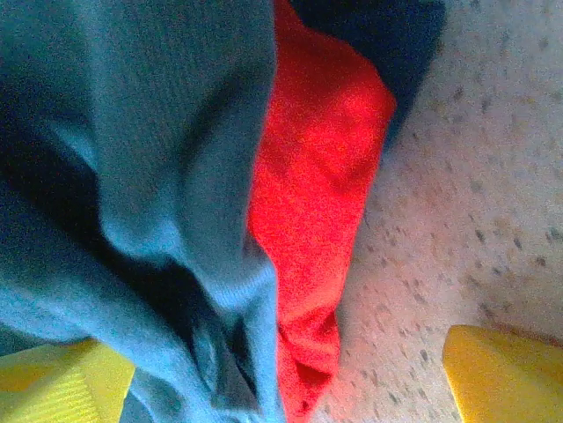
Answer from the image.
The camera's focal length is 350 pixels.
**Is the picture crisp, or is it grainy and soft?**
Grainy and soft

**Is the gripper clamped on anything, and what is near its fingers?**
The fingers are apart and not clamped on anything, with blue fabric right by the left one.

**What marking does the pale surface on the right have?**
Small dark speckles

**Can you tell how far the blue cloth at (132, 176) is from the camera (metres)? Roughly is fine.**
Relative to the camera, the blue cloth at (132, 176) sits at a depth of 0.06 metres.

